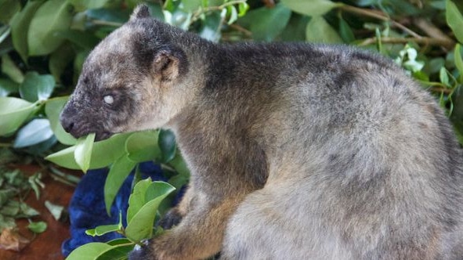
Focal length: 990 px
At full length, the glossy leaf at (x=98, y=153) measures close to 10.5 cm.
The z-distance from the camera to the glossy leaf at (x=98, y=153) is 115.9 cm.
